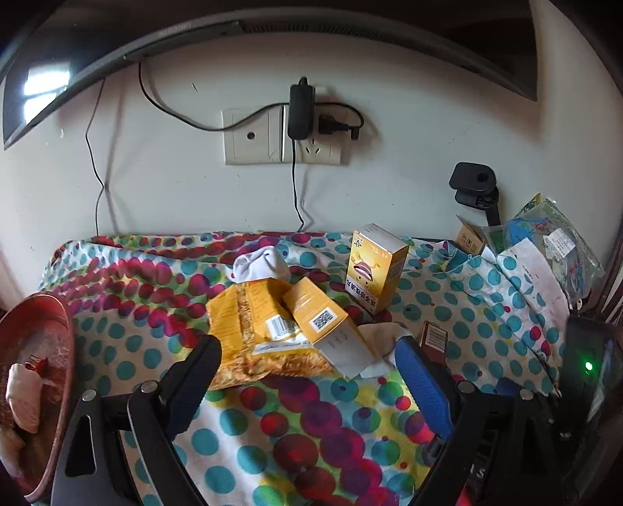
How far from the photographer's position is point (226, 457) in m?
0.134

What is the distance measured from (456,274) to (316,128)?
0.919ft

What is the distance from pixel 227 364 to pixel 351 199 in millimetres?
300

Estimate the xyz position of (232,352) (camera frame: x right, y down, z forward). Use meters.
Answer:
(-0.059, 0.066, 0.175)

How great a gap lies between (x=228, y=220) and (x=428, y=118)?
1.184 ft

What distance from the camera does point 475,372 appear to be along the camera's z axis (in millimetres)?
191

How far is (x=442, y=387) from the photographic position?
2.70 inches

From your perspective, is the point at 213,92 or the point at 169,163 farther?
the point at 169,163

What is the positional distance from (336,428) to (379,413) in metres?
0.039

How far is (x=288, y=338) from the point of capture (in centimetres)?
17.1

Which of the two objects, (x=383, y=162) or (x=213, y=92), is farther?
(x=383, y=162)

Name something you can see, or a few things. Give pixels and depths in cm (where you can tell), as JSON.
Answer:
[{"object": "white sock", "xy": [261, 265], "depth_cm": 25.1}, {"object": "upright yellow box", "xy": [375, 266], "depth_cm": 22.6}, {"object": "crumpled yellow packet", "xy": [257, 330], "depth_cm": 18.6}, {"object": "brown basket", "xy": [58, 330]}]

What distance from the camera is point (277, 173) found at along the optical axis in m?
0.332

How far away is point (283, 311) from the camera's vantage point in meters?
0.183

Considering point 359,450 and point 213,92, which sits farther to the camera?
point 213,92

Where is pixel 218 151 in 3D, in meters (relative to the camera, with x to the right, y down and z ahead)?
(-0.130, -0.170, 0.302)

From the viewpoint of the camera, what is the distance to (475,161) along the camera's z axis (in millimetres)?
311

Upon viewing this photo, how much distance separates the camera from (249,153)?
0.304m
